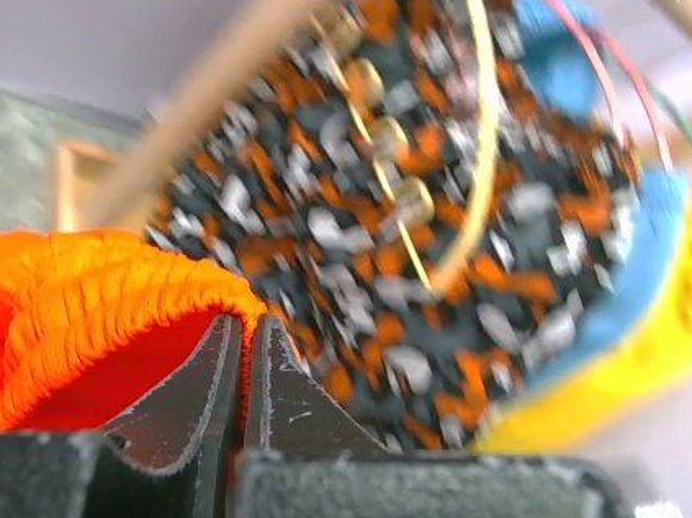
<question>What is the depth value of pixel (131, 415) (millimetres)? Tell me briefly.</question>
<answer>The depth of pixel (131, 415) is 84 mm.</answer>
<question>For this image, determine the depth of pixel (611, 175). Answer in millimetres. Tell me briefly.</question>
<answer>From the viewpoint of this photo, pixel (611, 175) is 501 mm away.</answer>
<question>Find the depth of pixel (678, 502). Answer in millimetres. Tell me briefly.</question>
<answer>In this image, the depth of pixel (678, 502) is roughly 844 mm.</answer>
<question>Depth check: which is nearer the camera, pixel (432, 265) or pixel (368, 71)? Tell me briefly.</question>
<answer>Comparing pixel (432, 265) and pixel (368, 71), the smaller distance from the camera belongs to pixel (432, 265).</answer>
<question>What is the distance between the camera and pixel (95, 156) (millimetres)? Tell me briefly.</question>
<answer>Measured from the camera, pixel (95, 156) is 702 mm away.</answer>
<question>If you stretched a string from pixel (131, 415) straight to pixel (611, 175), how long would it be (millimetres)? Tell me briefly.</question>
<answer>Pixel (131, 415) and pixel (611, 175) are 482 mm apart.</answer>
<question>what is distance of pixel (228, 417) to the camera
Answer in millimetres. Tell me briefly.</question>
<answer>From the lens, pixel (228, 417) is about 87 mm away.</answer>
<question>Distance of pixel (95, 156) relative to pixel (368, 71) (millimetres)? Tell me briefly.</question>
<answer>Between pixel (368, 71) and pixel (95, 156), the distance is 320 mm.</answer>
